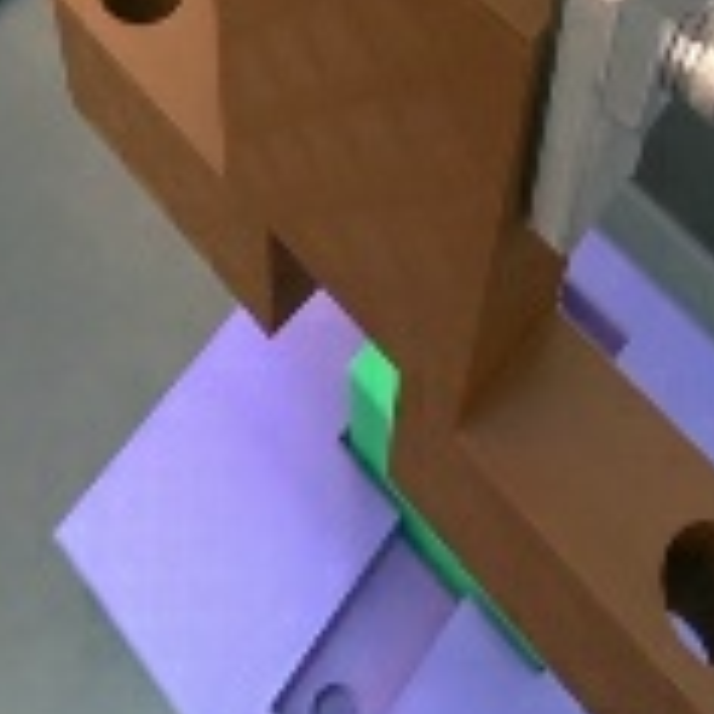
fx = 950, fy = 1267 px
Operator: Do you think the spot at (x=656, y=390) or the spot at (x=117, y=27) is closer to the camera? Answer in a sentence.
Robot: It's the spot at (x=117, y=27).
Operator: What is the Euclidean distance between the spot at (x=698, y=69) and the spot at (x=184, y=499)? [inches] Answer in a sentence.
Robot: I get 12.1 inches.
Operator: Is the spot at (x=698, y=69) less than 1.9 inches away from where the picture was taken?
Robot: No.
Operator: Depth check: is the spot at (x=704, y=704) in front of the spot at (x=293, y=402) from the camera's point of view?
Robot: Yes.
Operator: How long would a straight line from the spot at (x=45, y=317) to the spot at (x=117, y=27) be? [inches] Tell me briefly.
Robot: Around 11.3 inches.
